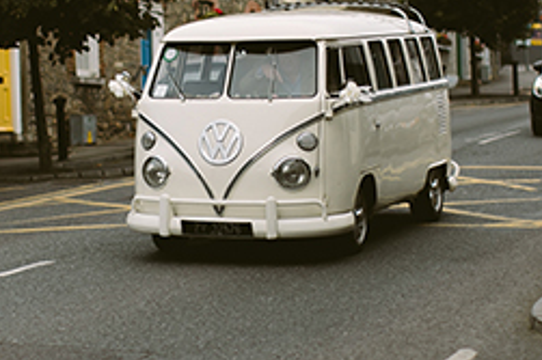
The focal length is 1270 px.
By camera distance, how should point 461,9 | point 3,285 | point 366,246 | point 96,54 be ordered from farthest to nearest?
point 461,9, point 96,54, point 366,246, point 3,285

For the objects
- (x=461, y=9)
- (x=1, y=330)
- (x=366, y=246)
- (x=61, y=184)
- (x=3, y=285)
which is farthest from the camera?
(x=461, y=9)

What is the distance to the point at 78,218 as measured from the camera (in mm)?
14136

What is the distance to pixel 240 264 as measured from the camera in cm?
1070

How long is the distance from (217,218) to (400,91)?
104 inches

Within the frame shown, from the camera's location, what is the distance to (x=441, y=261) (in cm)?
1072

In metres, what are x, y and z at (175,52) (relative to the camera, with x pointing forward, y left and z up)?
(11.21, 0.84, 1.13)

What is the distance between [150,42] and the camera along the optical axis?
1223 inches

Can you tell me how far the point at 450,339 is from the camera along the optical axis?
7.80 meters

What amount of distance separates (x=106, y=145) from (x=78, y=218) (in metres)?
13.1

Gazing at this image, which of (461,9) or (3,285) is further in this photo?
(461,9)

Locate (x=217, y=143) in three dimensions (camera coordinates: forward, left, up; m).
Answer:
(10.45, 0.45, 0.30)

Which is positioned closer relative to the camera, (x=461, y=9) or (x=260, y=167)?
(x=260, y=167)

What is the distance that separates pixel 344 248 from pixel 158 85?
2184mm

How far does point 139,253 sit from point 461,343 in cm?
431

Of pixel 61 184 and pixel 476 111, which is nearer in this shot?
pixel 61 184

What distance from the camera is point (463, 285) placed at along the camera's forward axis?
31.6 feet

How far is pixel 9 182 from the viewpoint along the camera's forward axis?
19290mm

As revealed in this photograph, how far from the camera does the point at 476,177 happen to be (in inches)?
666

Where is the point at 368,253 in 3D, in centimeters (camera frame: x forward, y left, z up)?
(1120, -84, -64)

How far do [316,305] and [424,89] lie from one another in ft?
14.9

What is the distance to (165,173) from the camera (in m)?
10.6

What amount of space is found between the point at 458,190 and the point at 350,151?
5235 mm
